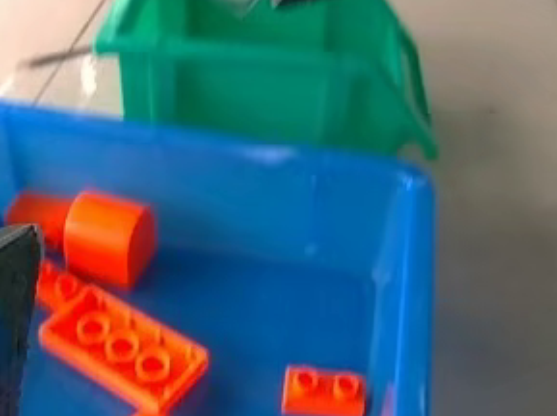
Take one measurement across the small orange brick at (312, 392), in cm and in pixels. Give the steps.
True size ~ 2.9 cm
Endpoints: (283, 389), (365, 400)
Size in the image = sqrt((365 - 283)**2 + (400 - 389)**2) = 83 px
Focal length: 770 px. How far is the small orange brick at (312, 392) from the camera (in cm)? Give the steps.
Distance = focal length * true size / size in the image = 770 * 2.9 / 83 = 26.9 cm
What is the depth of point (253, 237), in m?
0.332
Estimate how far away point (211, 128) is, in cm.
37.2
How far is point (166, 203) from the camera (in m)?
0.330
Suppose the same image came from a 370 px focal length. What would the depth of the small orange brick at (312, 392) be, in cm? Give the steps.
Distance = focal length * true size / size in the image = 370 * 2.9 / 83 = 12.9 cm
